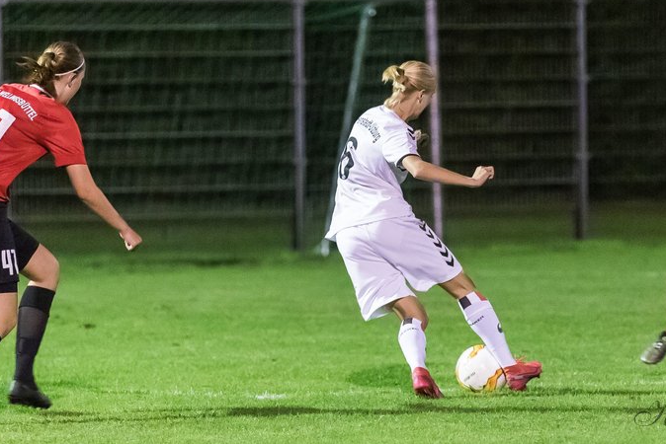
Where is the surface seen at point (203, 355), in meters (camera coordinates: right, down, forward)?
(-0.71, 0.74, 20.08)

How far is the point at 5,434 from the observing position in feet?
49.1

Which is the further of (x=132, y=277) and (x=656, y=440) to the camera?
(x=132, y=277)

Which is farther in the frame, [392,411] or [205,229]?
[205,229]

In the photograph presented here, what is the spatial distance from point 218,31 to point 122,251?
2.96m

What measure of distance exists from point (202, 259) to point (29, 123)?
1769 cm

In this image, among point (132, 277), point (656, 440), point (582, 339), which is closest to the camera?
point (656, 440)

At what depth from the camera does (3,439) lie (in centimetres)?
1471

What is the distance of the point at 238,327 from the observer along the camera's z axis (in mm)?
22815

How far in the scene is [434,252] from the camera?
16.7 m

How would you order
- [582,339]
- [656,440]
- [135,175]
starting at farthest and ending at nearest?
[135,175] > [582,339] > [656,440]

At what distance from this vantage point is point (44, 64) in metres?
16.0

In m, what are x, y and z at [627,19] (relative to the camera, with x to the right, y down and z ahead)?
(3.25, -2.24, 40.12)

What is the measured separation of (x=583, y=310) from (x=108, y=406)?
8.03 m

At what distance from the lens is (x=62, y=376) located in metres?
18.6

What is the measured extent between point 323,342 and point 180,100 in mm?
15755

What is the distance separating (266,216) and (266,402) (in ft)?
66.8

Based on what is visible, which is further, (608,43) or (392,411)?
(608,43)

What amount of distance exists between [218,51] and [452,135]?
11.5 ft

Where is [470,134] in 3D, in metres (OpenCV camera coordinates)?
(1.48, -0.94, 39.04)

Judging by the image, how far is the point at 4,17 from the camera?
1421 inches

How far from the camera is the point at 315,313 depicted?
24.3 m

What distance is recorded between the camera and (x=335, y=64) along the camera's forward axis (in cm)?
3750
